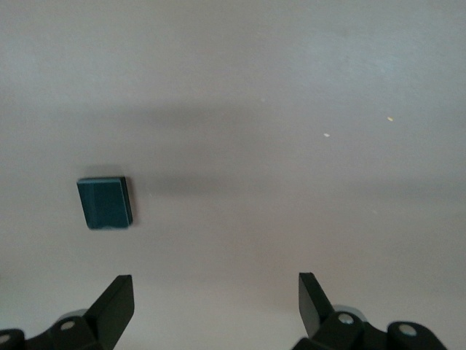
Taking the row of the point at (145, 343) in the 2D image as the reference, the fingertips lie above it.
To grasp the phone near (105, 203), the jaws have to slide left.
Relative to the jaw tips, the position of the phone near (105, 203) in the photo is higher.
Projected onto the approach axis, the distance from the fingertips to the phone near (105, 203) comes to 266mm.
